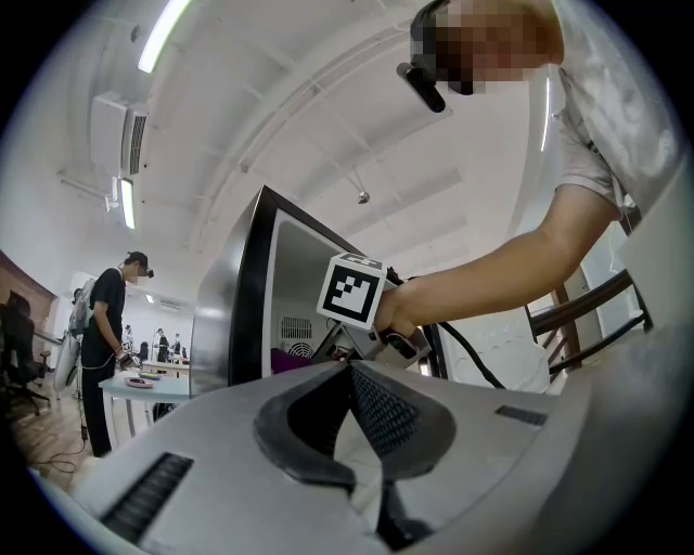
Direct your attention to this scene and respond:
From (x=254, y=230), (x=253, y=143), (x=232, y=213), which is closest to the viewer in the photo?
(x=254, y=230)

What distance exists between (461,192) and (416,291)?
3.812m

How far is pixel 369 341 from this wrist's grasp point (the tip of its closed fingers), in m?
0.066

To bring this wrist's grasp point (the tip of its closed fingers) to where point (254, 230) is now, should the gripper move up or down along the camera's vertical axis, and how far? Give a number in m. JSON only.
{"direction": "up", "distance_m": 0.093}

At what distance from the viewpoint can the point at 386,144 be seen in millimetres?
2119

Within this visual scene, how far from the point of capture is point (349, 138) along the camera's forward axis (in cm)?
200.4

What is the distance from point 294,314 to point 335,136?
8.750 feet

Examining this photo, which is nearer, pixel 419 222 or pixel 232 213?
pixel 232 213

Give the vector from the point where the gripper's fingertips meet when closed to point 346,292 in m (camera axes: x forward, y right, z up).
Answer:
(0.064, -0.010, 0.037)

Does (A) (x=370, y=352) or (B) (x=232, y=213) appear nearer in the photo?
(A) (x=370, y=352)

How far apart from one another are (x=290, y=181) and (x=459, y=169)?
3120mm

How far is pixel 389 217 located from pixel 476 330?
11.322 feet

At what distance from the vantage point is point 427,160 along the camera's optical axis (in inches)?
91.37

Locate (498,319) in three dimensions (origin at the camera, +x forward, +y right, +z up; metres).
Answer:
(0.360, 0.426, -0.122)

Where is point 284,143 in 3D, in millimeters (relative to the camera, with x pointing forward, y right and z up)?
(1923, -932, 1959)

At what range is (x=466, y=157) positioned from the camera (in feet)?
7.017

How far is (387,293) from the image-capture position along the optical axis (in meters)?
0.202

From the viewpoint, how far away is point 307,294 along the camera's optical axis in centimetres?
35.6

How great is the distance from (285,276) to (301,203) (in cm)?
312.4

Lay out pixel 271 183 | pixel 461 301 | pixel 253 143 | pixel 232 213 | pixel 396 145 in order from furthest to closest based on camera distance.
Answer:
pixel 232 213, pixel 271 183, pixel 396 145, pixel 253 143, pixel 461 301

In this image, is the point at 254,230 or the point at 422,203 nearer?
the point at 254,230

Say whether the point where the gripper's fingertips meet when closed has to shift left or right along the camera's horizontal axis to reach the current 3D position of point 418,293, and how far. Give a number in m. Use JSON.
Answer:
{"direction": "right", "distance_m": 0.076}

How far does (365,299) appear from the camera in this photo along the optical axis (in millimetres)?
170

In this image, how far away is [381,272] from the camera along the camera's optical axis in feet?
0.557

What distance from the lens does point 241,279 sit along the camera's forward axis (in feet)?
0.348

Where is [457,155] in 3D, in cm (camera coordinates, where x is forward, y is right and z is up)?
(215.6, 190.6, 212.4)

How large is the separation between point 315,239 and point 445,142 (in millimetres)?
3235
